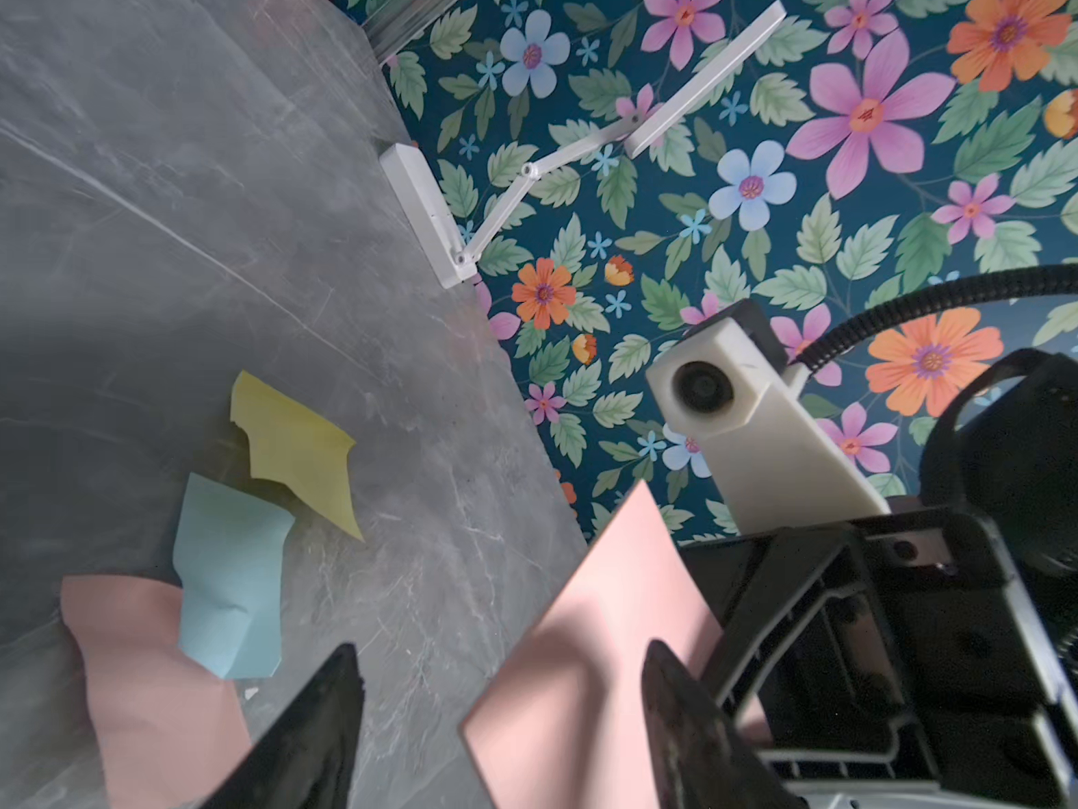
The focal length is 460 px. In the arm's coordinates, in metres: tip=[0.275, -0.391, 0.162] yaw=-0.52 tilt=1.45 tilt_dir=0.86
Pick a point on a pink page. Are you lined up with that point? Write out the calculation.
Pink page: pixel (593, 631)
Where the gripper would land if lowered straight down: (511, 663)
Offset right in the image ~ 0.006 m
Offset up in the image ~ 0.004 m
Image right, in the arm's axes = (cos(yaw), sin(yaw)) = (cos(-0.52), sin(-0.52)) = (0.868, -0.497)
Image up, in the arm's axes = (-sin(yaw), cos(yaw)) = (0.497, 0.868)
Move = offset right * image right + offset up * image up = 0.006 * (0.868, -0.497) + 0.004 * (0.497, 0.868) = (0.007, 0.000) m
New position = tip + move = (0.275, -0.391) + (0.007, 0.000) = (0.282, -0.391) m
Length of the move = sqrt(0.007**2 + 0.000**2) = 0.007 m
Lined up (within 0.02 m)? 0.007 < 0.02, so yes
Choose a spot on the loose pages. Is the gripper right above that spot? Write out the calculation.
Loose pages: pixel (231, 579)
Where the gripper would land if lowered straight down: (511, 663)
Offset right in the image ~ 0.005 m (measured in the arm's xy plane; from this camera angle, the point appears left of the landing spot)
Offset up in the image ~ 0.066 m
Image right, in the arm's axes = (cos(yaw), sin(yaw)) = (cos(-0.52), sin(-0.52)) = (0.868, -0.497)
Image up, in the arm's axes = (-sin(yaw), cos(yaw)) = (0.497, 0.868)
Move = offset right * image right + offset up * image up = 0.005 * (0.868, -0.497) + 0.066 * (0.497, 0.868) = (0.037, 0.055) m
New position = tip + move = (0.275, -0.391) + (0.037, 0.055) = (0.312, -0.336) m
Length of the move = sqrt(0.037**2 + 0.055**2) = 0.066 m
Lined up (within 0.02 m)? 0.066 >= 0.02, so no
